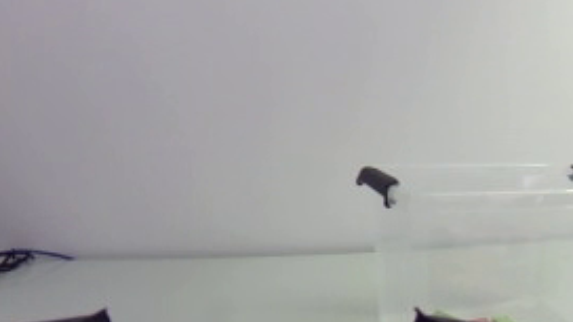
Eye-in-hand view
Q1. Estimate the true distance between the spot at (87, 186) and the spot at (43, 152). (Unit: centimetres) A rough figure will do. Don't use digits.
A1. Ten centimetres

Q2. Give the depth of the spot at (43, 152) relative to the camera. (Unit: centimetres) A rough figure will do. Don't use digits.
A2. Seventy-six centimetres

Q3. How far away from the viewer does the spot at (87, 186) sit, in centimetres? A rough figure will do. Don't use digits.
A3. Seventy-seven centimetres

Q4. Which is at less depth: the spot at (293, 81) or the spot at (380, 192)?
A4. The spot at (380, 192)

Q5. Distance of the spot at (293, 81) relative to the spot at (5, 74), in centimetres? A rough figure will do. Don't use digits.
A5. Fifty-one centimetres

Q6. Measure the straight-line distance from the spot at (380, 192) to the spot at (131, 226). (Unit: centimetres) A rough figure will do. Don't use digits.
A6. Fifty-one centimetres

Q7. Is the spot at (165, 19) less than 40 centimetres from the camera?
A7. No

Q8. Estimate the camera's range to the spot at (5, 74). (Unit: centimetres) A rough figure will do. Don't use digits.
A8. Seventy-three centimetres

